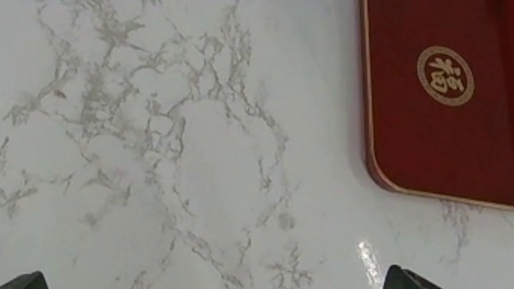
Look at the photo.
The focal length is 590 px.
- Pushing the gold emblem from its right side in the image, would it travel toward the middle or the edge of the photo?
= the middle
- Suppose you trimmed away the left half of the picture. Would most of the gold emblem remain?
= yes
